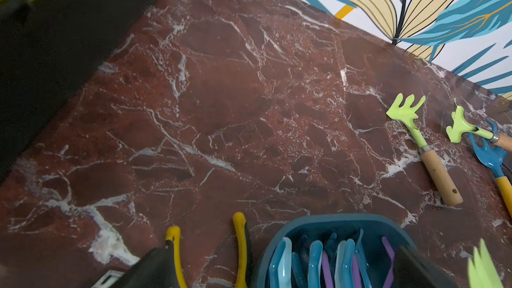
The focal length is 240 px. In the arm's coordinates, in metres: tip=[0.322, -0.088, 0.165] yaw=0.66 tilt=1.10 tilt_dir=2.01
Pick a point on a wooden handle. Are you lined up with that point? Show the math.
Wooden handle: pixel (442, 180)
Spot straight below the gripper: (211, 276)
Offset right in the image: about 0.317 m
Offset up in the image: about 0.120 m
Image right, in the arm's axes = (cos(yaw), sin(yaw)) = (cos(0.66), sin(0.66)) = (0.790, 0.613)
Image up, in the arm's axes = (-sin(yaw), cos(yaw)) = (-0.613, 0.790)
Move = offset right * image right + offset up * image up = 0.317 * (0.790, 0.613) + 0.120 * (-0.613, 0.790) = (0.177, 0.289) m
Target = tip + move = (0.322, -0.088) + (0.177, 0.289) = (0.499, 0.201) m
Distance to move = sqrt(0.177^2 + 0.289^2) = 0.339 m
Lined up (within 0.02 m)? 0.339 >= 0.02, so no
